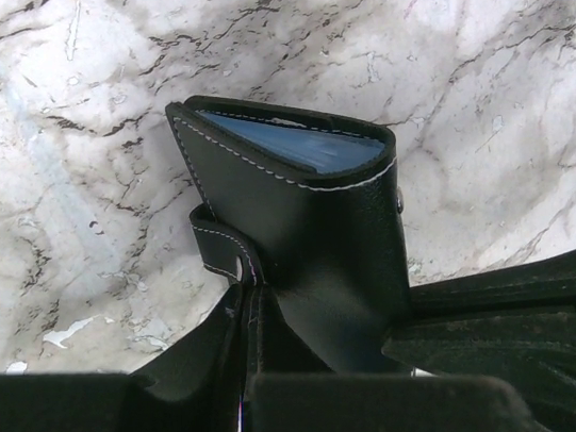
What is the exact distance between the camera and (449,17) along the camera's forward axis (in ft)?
0.628

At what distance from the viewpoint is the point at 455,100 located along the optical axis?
0.208 m

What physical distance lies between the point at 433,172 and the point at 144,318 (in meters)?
0.144

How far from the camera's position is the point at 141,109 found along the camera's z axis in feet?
0.492

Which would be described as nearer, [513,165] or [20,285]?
[20,285]

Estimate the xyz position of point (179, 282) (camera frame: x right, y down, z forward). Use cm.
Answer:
(-4.3, 2.6, 17.8)

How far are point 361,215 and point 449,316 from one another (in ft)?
0.139

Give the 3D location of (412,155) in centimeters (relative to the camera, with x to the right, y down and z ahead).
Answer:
(5.5, -2.6, 20.8)

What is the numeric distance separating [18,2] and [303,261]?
106mm

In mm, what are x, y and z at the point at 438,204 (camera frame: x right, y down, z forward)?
(72, -5, 226)

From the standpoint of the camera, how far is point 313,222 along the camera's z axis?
106mm

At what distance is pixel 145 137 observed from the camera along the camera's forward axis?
15.4cm

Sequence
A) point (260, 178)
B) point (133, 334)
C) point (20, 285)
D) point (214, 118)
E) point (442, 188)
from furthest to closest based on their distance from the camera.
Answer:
point (442, 188) → point (133, 334) → point (20, 285) → point (214, 118) → point (260, 178)

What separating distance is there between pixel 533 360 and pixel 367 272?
44 millimetres

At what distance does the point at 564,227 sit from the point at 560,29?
0.388ft

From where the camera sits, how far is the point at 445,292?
122mm

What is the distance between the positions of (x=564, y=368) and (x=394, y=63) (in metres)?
0.127

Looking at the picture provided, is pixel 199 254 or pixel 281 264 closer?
pixel 281 264

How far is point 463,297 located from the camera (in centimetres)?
11.8

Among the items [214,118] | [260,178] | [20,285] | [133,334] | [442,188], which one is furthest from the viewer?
[442,188]

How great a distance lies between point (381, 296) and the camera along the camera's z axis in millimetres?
119

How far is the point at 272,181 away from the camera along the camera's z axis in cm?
10.7
